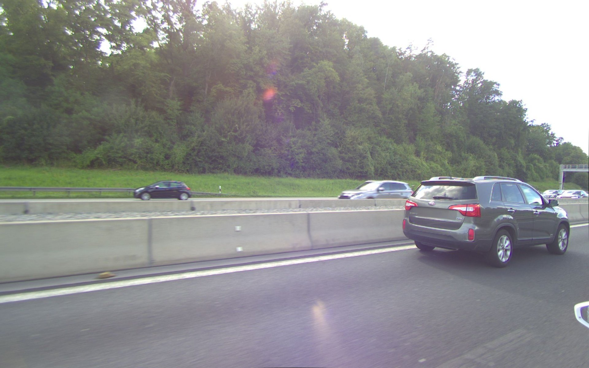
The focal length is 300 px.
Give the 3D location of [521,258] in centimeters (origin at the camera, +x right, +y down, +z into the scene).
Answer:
(472, 147, 634)

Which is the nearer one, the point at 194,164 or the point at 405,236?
the point at 405,236

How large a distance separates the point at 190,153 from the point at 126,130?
7.95 metres

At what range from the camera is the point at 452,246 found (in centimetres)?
514

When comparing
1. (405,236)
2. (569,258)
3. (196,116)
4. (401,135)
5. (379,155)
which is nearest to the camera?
(405,236)

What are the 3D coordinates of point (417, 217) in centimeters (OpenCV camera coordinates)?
(185, 46, 465)

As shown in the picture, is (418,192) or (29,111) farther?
(29,111)

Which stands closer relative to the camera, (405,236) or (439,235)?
(405,236)

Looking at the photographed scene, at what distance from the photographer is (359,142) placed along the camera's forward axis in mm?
56703

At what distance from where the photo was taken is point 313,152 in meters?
51.3

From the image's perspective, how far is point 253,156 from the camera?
147 ft

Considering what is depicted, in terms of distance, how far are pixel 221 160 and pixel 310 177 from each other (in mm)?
13456

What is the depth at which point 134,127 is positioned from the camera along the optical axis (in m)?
38.6

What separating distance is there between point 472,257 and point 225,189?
1003 inches

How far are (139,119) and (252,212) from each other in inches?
1491

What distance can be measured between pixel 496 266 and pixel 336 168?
47133 millimetres

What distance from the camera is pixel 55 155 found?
34.8 metres

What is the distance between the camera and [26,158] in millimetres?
34127

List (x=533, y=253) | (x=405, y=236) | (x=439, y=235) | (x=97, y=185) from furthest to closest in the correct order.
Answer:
(x=97, y=185) → (x=533, y=253) → (x=439, y=235) → (x=405, y=236)

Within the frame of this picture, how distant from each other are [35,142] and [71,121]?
199 inches

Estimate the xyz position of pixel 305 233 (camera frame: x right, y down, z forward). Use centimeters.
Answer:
(22, 110, 733)

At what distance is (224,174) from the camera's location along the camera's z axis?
3906cm

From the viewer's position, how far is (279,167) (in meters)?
48.0
